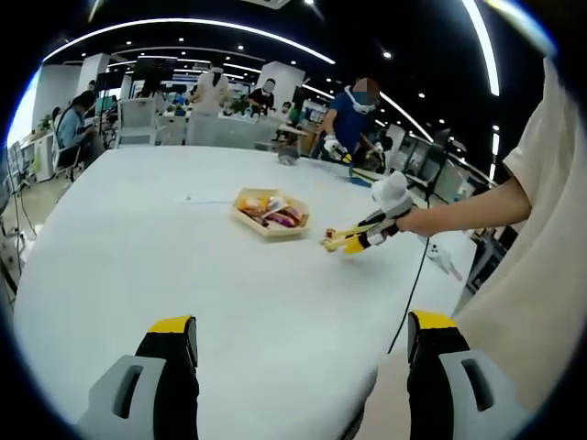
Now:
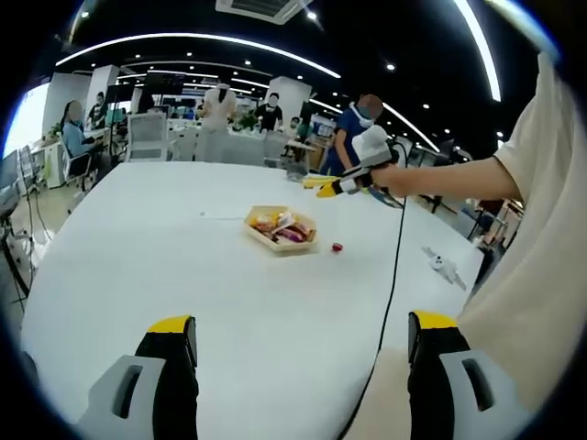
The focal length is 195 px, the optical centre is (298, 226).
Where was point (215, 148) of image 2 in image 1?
[205, 133]
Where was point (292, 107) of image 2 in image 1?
[284, 92]
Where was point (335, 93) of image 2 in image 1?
[328, 79]
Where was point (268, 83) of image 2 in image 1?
[260, 68]
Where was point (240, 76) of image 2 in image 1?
[233, 61]
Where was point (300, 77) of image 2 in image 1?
[293, 62]
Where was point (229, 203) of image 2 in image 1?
[218, 187]
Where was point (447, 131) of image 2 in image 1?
[441, 121]
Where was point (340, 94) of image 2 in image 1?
[334, 80]
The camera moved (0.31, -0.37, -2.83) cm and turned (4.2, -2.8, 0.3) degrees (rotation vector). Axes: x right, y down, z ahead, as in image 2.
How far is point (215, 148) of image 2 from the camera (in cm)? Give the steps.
Match in image 1: (205, 133)
Lens distortion: too large to triangulate
Depth ≈ 103.5 cm
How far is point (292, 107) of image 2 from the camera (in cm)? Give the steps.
Match in image 1: (284, 92)
Lens distortion: too large to triangulate
Depth ≈ 518.2 cm
